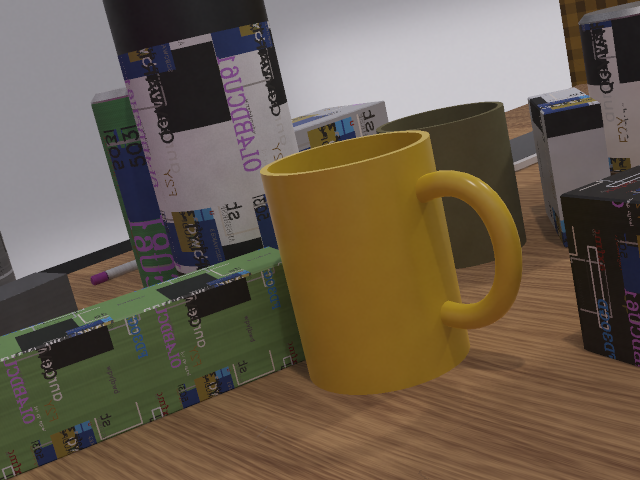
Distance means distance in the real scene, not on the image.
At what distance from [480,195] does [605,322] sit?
67 millimetres

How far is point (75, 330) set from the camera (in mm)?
346

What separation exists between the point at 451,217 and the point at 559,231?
63 millimetres

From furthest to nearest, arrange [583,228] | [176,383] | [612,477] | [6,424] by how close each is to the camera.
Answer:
[176,383], [6,424], [583,228], [612,477]

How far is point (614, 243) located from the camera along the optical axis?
0.985ft

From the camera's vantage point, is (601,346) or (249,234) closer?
(601,346)

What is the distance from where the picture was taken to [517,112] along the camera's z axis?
0.97 meters

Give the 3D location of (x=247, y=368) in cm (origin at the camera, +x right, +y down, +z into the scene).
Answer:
(-3.2, 5.6, 37.5)

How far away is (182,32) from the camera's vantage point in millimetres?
385

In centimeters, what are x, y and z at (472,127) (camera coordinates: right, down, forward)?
(8.0, -5.9, 45.0)

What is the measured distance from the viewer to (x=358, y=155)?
0.38 m

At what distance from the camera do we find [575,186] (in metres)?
0.45

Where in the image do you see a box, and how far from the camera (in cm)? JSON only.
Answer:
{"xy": [567, 146], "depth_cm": 44.6}

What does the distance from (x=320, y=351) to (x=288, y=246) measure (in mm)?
45

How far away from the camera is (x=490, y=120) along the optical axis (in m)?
0.46

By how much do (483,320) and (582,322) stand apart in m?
0.04

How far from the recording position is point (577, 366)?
12.65 inches
